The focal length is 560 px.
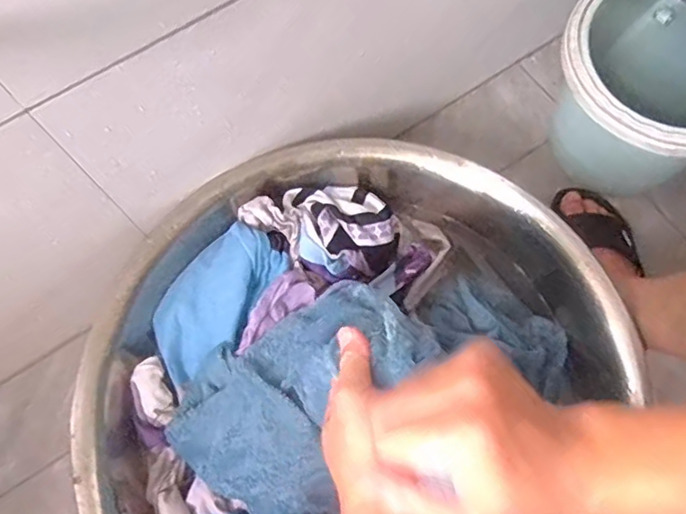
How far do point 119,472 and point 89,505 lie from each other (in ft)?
0.22

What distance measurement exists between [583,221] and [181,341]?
0.55 meters

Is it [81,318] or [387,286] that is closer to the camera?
[387,286]

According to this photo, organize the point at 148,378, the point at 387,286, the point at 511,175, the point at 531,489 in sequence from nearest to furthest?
1. the point at 531,489
2. the point at 148,378
3. the point at 387,286
4. the point at 511,175

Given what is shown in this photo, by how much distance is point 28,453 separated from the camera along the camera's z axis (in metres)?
0.71

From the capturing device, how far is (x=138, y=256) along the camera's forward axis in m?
0.61

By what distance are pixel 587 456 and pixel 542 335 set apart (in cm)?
39.1

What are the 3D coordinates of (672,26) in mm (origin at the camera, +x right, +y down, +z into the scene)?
(523, -366, 888)

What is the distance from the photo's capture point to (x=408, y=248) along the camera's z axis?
0.69m

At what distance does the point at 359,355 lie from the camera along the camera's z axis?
36.2 cm

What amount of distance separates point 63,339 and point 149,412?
235 mm

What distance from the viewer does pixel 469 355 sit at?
0.966 ft

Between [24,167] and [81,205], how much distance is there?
0.257 feet

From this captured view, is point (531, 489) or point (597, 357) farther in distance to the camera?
point (597, 357)

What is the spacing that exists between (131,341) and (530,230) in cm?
48.7

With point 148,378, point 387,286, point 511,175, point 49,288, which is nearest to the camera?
point 148,378

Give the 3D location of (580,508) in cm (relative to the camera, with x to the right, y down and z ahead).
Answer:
(11.4, 12.1, 27.0)

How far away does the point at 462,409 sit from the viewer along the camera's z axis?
0.26m

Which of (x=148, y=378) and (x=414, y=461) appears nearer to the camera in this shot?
(x=414, y=461)

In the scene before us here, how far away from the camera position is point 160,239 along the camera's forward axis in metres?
0.62

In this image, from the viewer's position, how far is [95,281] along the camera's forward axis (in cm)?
75.1

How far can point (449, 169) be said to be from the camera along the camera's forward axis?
2.095 ft

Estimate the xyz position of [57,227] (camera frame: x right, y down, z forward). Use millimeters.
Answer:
(-368, -38, 720)
